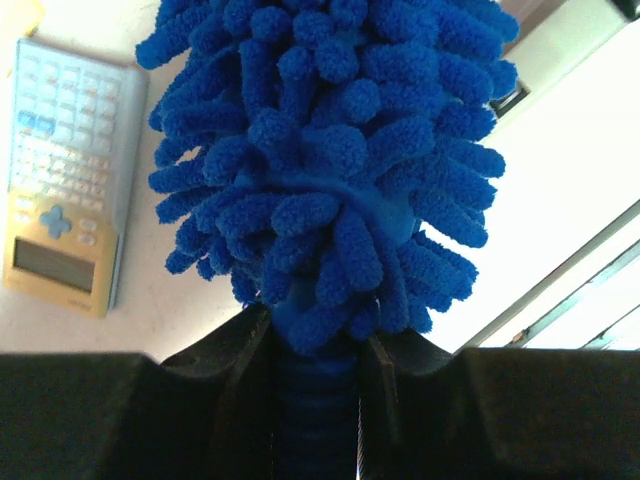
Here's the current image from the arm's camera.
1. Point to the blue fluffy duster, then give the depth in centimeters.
x=320, y=170, 9 cm
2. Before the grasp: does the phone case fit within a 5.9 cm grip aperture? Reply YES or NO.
Not in this picture.
